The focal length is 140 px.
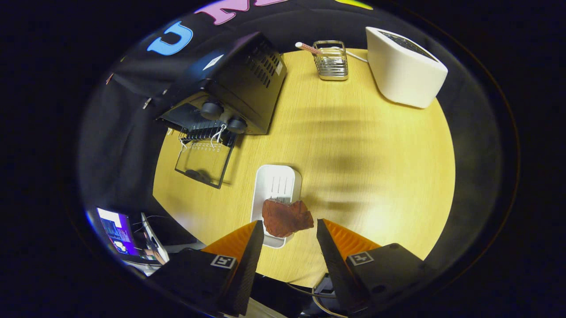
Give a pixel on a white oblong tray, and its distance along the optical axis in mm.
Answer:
(276, 183), 262 mm

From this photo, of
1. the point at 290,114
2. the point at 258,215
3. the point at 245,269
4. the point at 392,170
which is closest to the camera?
the point at 245,269

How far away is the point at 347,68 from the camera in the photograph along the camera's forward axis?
0.825 feet

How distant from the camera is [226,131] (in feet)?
0.988

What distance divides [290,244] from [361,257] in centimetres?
22.3

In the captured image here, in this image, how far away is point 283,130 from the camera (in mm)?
302

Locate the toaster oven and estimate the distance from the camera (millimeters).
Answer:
[234, 84], 183 millimeters

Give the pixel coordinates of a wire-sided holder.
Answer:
(331,62)

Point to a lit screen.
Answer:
(116, 232)

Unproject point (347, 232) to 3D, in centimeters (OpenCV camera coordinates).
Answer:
(5.1, 6.6, 10.3)

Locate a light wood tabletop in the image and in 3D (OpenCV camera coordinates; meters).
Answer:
[353, 145], at (0.121, -0.040, 0.242)

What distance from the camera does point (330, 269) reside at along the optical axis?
0.072 metres

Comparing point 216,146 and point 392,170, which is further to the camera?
point 216,146

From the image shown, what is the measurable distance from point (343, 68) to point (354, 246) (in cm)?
38.2

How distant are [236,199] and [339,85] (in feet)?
1.283

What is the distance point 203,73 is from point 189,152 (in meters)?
0.375

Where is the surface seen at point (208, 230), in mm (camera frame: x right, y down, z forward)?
(-232, 222, 342)

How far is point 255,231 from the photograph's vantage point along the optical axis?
0.114m

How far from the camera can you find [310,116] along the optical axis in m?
0.284

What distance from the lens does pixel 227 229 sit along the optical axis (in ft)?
1.027

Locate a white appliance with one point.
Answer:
[402,66]

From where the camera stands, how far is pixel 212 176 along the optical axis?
1.141 ft

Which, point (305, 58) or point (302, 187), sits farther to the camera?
point (305, 58)
